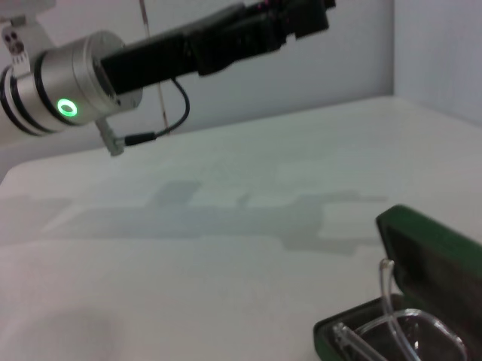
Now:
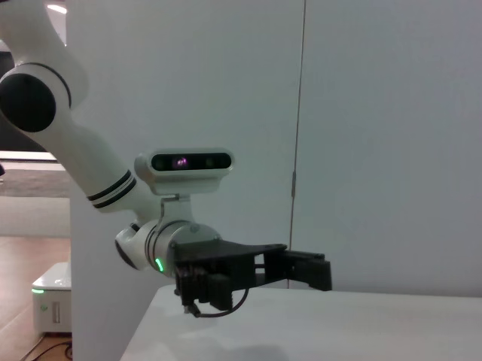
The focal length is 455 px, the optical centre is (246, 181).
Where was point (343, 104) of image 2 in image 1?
out of view
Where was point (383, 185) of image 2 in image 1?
out of view
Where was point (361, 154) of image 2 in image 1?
out of view
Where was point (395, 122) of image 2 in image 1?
out of view
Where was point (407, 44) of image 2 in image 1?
out of view
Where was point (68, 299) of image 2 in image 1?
out of view
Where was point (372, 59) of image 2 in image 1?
out of view
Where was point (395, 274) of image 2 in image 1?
[281, 95]
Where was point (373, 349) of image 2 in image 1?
[265, 175]
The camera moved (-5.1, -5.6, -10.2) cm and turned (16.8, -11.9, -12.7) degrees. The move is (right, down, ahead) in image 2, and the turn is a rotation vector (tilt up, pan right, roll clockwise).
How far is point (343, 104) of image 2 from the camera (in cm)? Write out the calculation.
Same point in image 1: out of view, so can't triangulate
Depth by eye: about 75.4 cm
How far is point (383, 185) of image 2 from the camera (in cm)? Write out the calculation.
Same point in image 1: out of view, so can't triangulate
Depth by eye: about 77.2 cm
